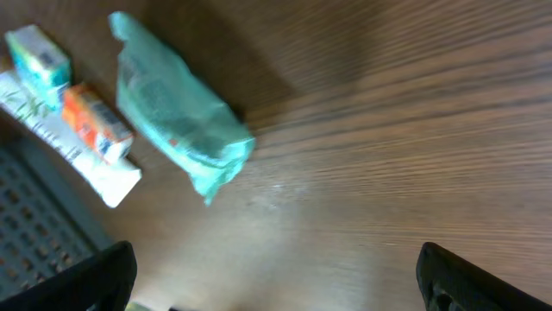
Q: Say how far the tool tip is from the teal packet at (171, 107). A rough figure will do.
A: 12 cm
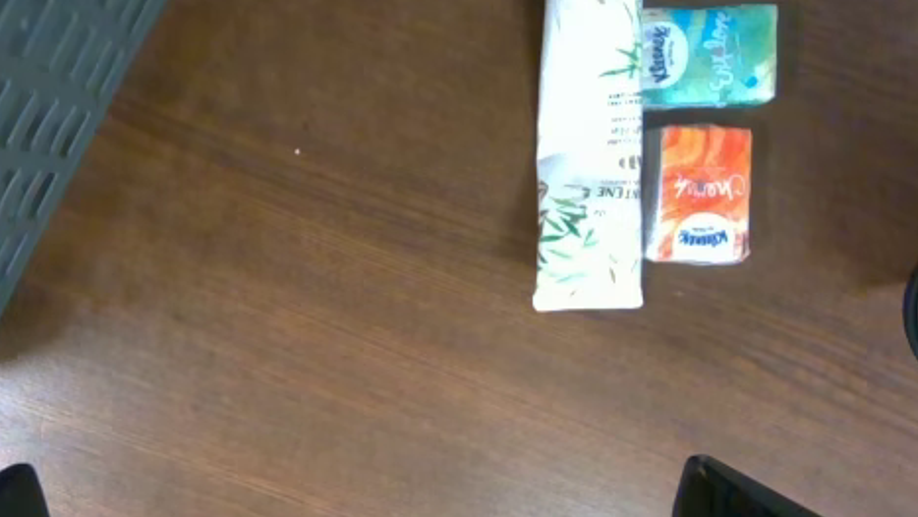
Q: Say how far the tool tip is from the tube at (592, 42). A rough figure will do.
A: 30 cm
